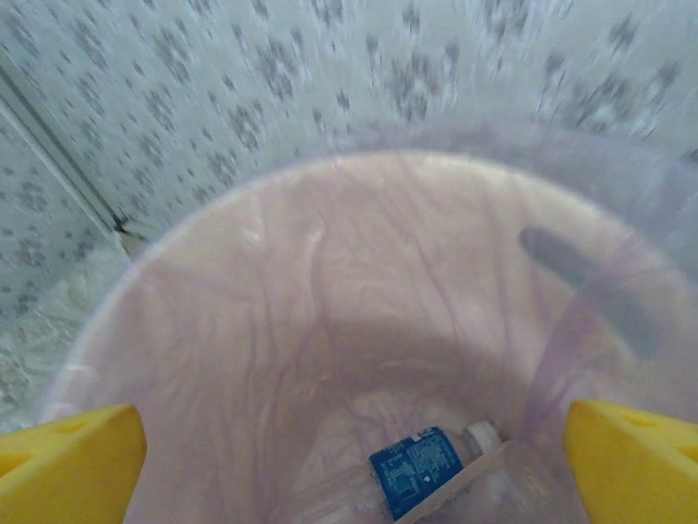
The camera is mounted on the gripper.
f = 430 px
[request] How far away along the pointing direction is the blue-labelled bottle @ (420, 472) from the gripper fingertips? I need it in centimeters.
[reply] 17.4 cm.
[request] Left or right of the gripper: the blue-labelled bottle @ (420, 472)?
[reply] Right.
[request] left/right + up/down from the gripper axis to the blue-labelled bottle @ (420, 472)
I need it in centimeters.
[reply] Right by 5.8 cm; down by 23.5 cm.
